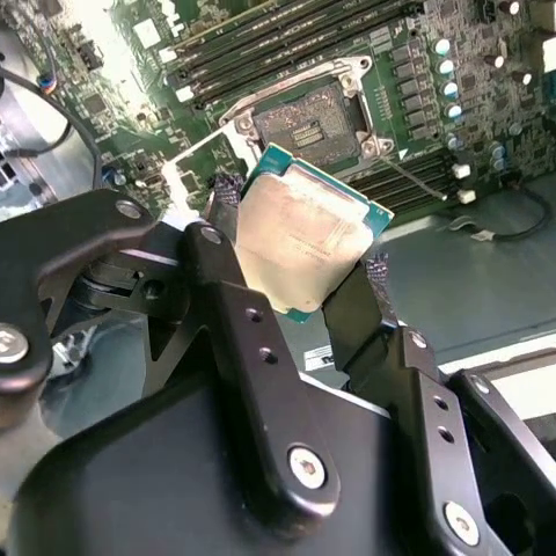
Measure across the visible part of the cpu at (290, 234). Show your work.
Physical size ≈ 4.2 cm
Endpoints: (239, 204), (350, 271)
Apparent size = sqrt((350 - 239)^2 + (271 - 204)^2) = 130 px
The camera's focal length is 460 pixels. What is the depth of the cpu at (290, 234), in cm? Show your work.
Distance = focal length * physical size / apparent size = 460 * 4.2 / 130 = 14.9 cm
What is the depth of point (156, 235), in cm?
10.9
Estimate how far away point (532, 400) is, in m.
0.229
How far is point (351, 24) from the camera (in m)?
0.269
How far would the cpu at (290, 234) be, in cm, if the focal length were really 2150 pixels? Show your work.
Distance = focal length * physical size / apparent size = 2150 * 4.2 / 130 = 69.5 cm
